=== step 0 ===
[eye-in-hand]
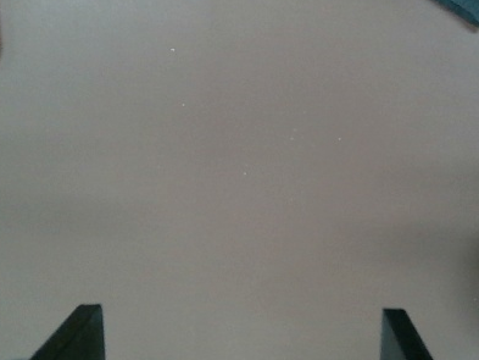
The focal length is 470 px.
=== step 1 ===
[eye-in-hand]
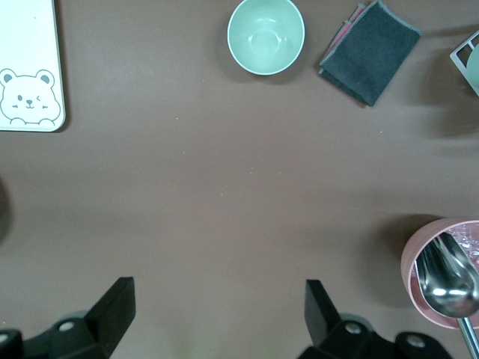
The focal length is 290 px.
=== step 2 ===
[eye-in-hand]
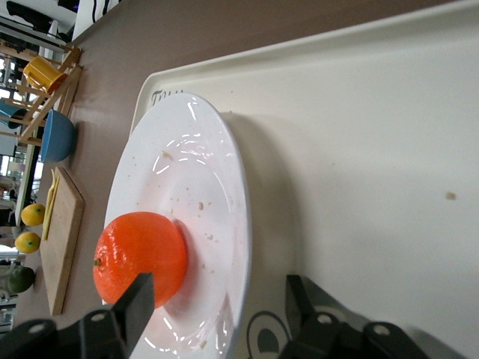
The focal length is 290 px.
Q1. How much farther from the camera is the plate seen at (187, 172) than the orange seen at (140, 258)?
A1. 0.038 meters

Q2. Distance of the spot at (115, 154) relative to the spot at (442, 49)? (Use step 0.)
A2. 0.394 meters

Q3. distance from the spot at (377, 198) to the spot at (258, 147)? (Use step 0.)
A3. 0.150 meters

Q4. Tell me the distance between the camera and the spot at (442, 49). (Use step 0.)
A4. 0.490 meters

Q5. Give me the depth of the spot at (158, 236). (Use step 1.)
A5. 0.580 meters

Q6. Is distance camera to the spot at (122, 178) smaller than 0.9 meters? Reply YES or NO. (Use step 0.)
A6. YES

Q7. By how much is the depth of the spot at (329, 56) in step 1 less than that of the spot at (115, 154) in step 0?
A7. 0.105 meters

